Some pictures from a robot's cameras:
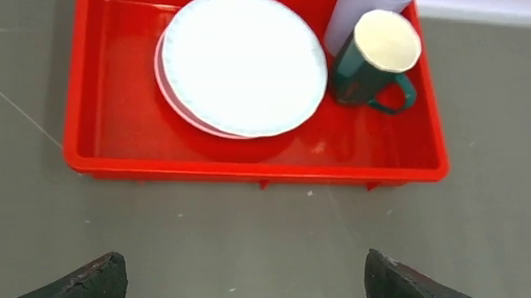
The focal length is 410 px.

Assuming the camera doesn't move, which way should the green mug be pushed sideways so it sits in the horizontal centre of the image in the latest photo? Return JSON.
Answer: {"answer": "left"}
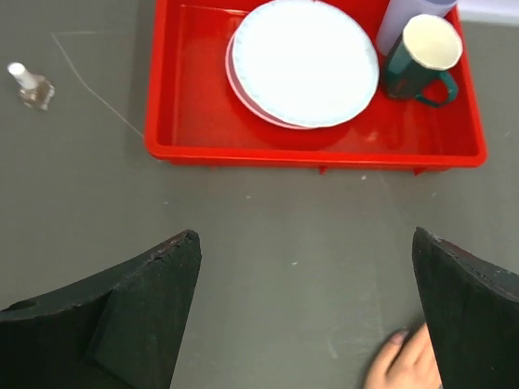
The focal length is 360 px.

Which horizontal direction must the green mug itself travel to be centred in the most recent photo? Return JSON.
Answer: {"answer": "left"}
